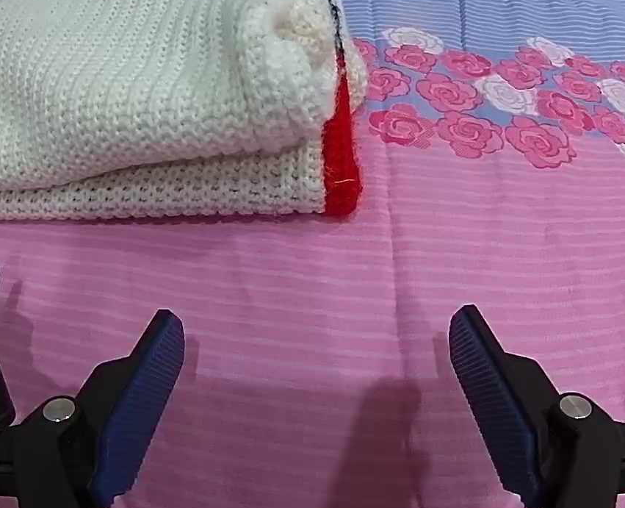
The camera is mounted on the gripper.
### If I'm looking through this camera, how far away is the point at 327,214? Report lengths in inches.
7.0

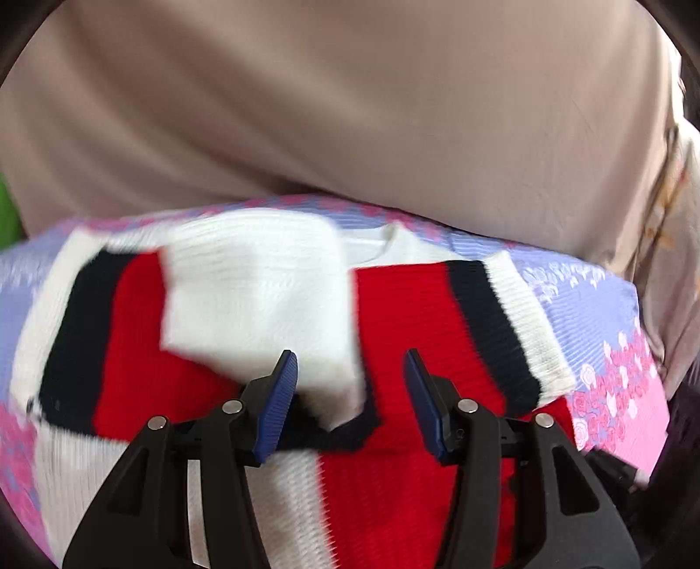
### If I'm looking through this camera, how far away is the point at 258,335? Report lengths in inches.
6.8

